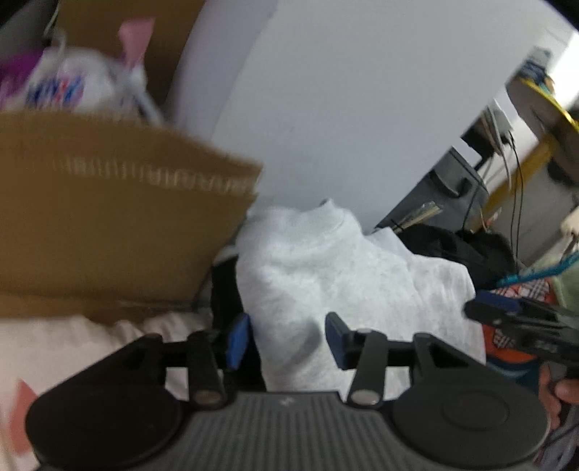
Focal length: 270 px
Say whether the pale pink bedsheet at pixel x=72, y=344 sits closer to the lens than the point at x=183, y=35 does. Yes.
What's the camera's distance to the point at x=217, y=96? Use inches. 6.0 in.
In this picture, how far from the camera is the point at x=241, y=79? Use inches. 5.1 in.
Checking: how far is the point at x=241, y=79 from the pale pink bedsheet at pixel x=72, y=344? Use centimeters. 27.2 cm.
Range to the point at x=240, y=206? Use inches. 6.7 in.
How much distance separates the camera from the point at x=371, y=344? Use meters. 0.090 m.
